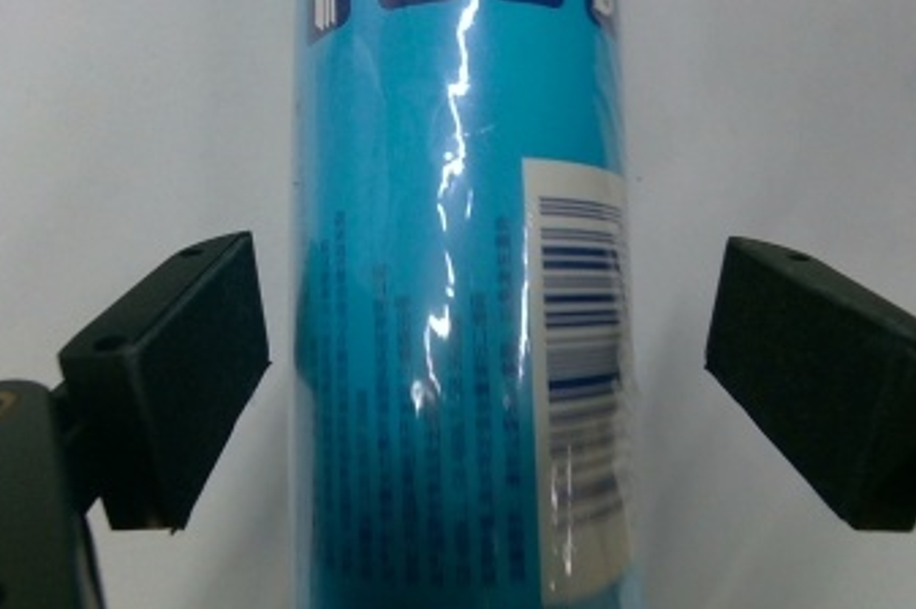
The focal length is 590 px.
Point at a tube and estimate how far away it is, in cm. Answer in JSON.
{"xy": [458, 294], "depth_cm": 8.1}
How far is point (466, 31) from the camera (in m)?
0.08
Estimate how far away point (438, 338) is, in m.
0.08
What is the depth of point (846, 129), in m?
0.14
